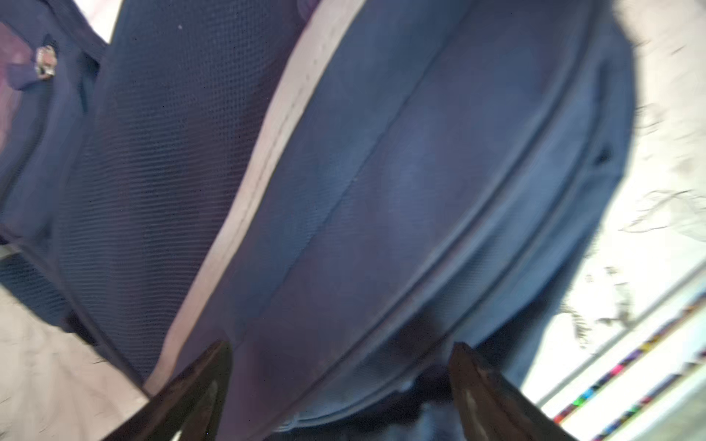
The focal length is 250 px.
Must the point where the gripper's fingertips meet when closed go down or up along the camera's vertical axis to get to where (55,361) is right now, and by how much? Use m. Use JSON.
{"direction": "down", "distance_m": 0.079}

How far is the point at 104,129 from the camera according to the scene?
118mm

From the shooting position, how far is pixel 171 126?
0.361 feet

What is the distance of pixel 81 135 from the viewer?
0.415ft

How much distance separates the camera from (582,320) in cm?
18.4

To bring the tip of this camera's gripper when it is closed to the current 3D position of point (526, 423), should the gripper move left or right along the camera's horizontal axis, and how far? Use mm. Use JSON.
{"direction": "right", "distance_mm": 49}

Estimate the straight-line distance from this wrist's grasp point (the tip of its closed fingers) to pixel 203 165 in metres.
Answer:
0.09

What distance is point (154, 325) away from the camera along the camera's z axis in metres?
0.12

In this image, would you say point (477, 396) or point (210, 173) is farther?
point (210, 173)

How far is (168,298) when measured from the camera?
117 millimetres

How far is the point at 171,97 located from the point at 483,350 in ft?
0.59

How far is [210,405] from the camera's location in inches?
2.99

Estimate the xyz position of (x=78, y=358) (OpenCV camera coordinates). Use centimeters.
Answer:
(-24.3, 12.5, 23.0)

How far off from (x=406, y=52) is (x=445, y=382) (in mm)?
136

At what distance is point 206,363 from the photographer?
0.08 m

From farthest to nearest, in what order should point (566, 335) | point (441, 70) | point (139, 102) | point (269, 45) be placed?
point (566, 335), point (139, 102), point (269, 45), point (441, 70)

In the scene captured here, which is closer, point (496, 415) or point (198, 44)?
point (496, 415)

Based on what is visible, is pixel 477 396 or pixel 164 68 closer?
pixel 477 396

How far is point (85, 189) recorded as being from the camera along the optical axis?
0.411 ft

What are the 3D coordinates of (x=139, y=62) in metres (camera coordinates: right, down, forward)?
(-0.089, -0.064, 0.110)

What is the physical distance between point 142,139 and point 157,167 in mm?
14

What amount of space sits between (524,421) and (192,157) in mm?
142

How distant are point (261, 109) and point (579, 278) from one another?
240mm

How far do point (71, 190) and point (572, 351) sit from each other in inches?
13.32

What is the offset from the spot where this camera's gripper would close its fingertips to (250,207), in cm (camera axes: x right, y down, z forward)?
(-3.3, -5.4, 0.1)

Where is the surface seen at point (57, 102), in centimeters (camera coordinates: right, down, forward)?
(-15.1, -5.7, 13.2)

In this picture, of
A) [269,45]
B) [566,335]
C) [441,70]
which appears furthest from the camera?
[566,335]
